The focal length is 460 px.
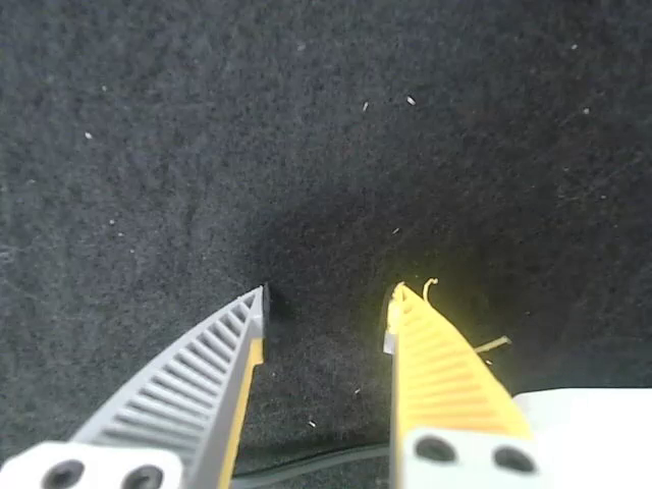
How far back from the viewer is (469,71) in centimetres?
10.6

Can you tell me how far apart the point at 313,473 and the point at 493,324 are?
69mm

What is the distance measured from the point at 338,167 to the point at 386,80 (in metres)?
0.02

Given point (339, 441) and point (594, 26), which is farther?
point (339, 441)

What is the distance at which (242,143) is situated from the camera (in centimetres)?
10.9

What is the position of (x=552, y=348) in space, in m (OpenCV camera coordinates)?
(0.066, 0.031, 0.129)

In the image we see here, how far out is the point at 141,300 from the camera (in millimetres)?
119

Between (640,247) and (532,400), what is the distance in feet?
0.17

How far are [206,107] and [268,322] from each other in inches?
2.14

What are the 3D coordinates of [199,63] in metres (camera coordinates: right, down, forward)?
(-0.026, -0.039, 0.103)

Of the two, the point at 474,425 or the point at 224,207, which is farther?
the point at 224,207

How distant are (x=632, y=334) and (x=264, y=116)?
0.381ft

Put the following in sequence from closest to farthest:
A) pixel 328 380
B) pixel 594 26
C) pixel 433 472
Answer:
pixel 433 472
pixel 594 26
pixel 328 380

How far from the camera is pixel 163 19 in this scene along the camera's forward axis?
3.96 inches

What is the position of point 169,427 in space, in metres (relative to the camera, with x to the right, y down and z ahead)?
(-0.024, 0.031, 0.076)

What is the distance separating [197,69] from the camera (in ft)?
0.34

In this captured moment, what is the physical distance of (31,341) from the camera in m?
0.12

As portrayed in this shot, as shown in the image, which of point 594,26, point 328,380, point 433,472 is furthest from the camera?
point 328,380

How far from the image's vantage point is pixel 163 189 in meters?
0.11

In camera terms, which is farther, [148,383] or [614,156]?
[614,156]

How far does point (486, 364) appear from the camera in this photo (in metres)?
0.13

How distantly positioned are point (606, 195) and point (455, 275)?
0.04m

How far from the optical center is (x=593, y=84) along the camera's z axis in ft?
0.35
